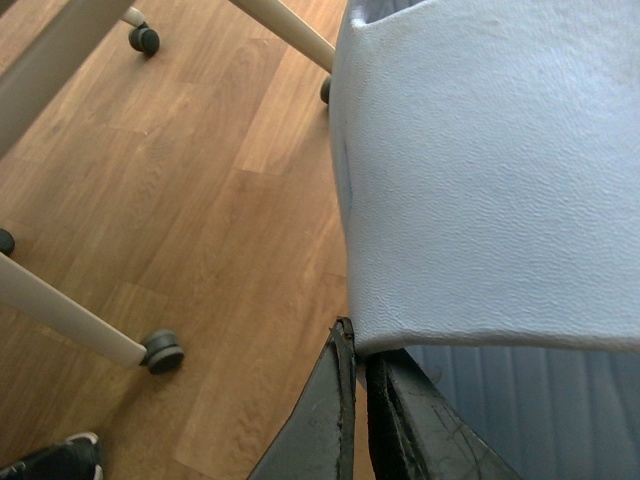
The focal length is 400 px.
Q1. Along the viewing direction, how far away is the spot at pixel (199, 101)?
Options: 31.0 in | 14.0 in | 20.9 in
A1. 31.0 in

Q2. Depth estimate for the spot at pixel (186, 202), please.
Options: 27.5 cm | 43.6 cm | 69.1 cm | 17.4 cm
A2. 69.1 cm

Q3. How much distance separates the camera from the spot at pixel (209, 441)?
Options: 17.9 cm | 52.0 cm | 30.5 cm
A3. 52.0 cm

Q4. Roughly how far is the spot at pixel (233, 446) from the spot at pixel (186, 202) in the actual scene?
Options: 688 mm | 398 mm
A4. 398 mm

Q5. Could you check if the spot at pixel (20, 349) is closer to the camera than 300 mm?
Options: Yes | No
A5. No

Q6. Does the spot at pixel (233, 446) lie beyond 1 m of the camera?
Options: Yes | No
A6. No

